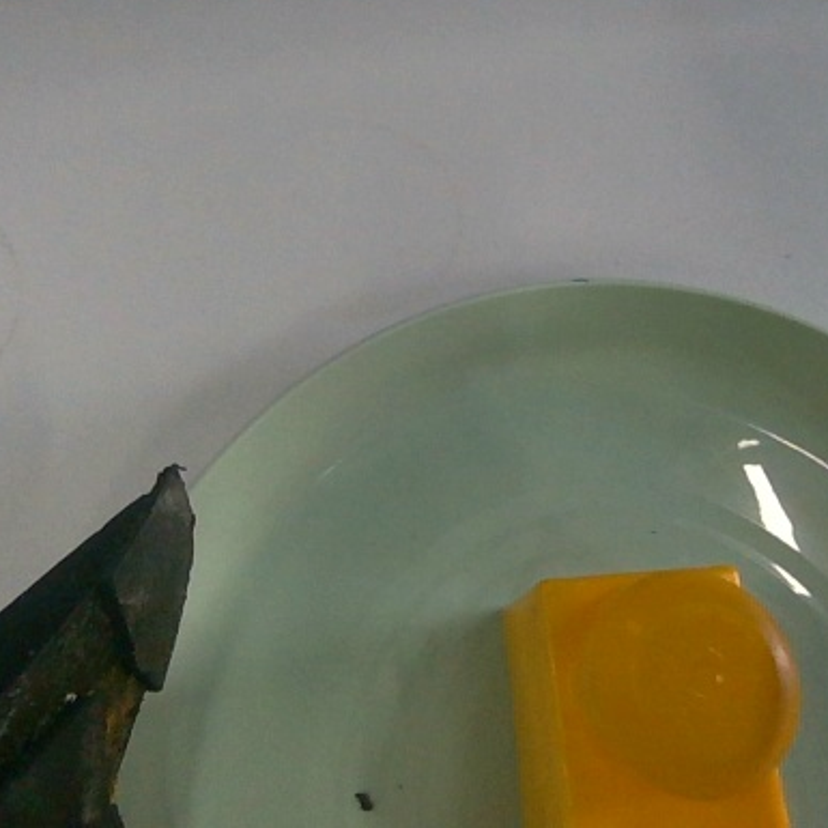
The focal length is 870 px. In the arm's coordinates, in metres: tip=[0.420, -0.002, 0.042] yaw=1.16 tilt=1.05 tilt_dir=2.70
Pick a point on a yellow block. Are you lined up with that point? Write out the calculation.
Yellow block: at (652, 700)
Where the gripper would land, going straight down: (498, 627)
Gap right in the image ≈ 0.015 m
Gap up in the image ≈ -0.017 m
Image right, in the arm's axes = (cos(yaw), sin(yaw)) = (cos(1.16), sin(1.16)) = (0.399, 0.917)
Image up, in the arm's axes = (-sin(yaw), cos(yaw)) = (-0.917, 0.399)
Move = gap right × image right + gap up × image up = 0.015 × (0.399, 0.917) + (-0.017) × (-0.917, 0.399) = (0.022, 0.007) m
New position = tip + move = (0.420, -0.002) + (0.022, 0.007) = (0.442, 0.005) m
Distance to move = √(0.022² + 0.007²) = 0.023 m
Lined up (within 0.02 m)? 0.023 ≥ 0.02, so no
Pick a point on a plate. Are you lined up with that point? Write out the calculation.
Plate: at (381, 487)
Where the gripper would land, going straight down: (498, 627)
Gap right in the image ≈ -0.021 m
Gap up in the image ≈ 0.027 m
Image right, in the arm's axes = (cos(yaw), sin(yaw)) = (cos(1.16), sin(1.16)) = (0.399, 0.917)
Image up, in the arm's axes = (-sin(yaw), cos(yaw)) = (-0.917, 0.399)
Move = gap right × image right + gap up × image up = -0.021 × (0.399, 0.917) + 0.027 × (-0.917, 0.399) = (-0.033, -0.008) m
New position = tip + move = (0.420, -0.002) + (-0.033, -0.008) = (0.387, -0.010) m
Distance to move = √((-0.033)² + (-0.008)²) = 0.034 m
Lined up (within 0.02 m)? 0.034 ≥ 0.02, so no
